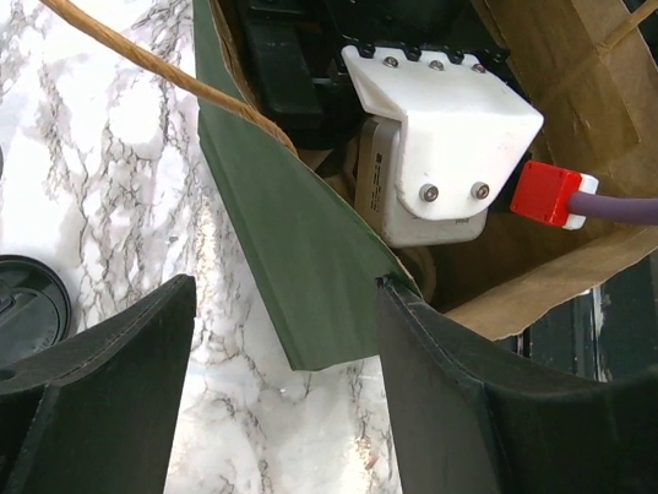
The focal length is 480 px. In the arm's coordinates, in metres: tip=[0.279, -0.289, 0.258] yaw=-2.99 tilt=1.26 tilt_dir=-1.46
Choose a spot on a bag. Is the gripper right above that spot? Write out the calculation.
Bag: at (547, 0)
Where the gripper would land: (257, 366)
Offset right in the picture ≈ 0.112 m
Offset up in the picture ≈ 0.128 m
Picture right, in the arm's axes = (cos(yaw), sin(yaw)) = (cos(-2.99), sin(-2.99)) = (-0.989, -0.151)
Picture up, in the arm's axes = (-sin(yaw), cos(yaw)) = (0.151, -0.989)
Move = offset right · picture right + offset up · picture up = 0.112 · (-0.989, -0.151) + 0.128 · (0.151, -0.989) = (-0.091, -0.144) m
New position = tip + move = (0.279, -0.289) + (-0.091, -0.144) = (0.188, -0.433) m
Length of the move = √((-0.091)² + (-0.144)²) = 0.170 m
Lined up (within 0.02 m)? 0.170 ≥ 0.02, so no
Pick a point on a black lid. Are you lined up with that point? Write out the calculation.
Black lid: at (1, 311)
Where the gripper would land: (257, 366)
Offset right in the picture ≈ -0.189 m
Offset up in the picture ≈ 0.034 m
Picture right, in the arm's axes = (cos(yaw), sin(yaw)) = (cos(-2.99), sin(-2.99)) = (-0.989, -0.151)
Picture up, in the arm's axes = (-sin(yaw), cos(yaw)) = (0.151, -0.989)
Move = offset right · picture right + offset up · picture up = -0.189 · (-0.989, -0.151) + 0.034 · (0.151, -0.989) = (0.192, -0.005) m
New position = tip + move = (0.279, -0.289) + (0.192, -0.005) = (0.471, -0.294) m
Length of the move = √(0.192² + (-0.005)²) = 0.192 m
Lined up (within 0.02 m)? 0.192 ≥ 0.02, so no
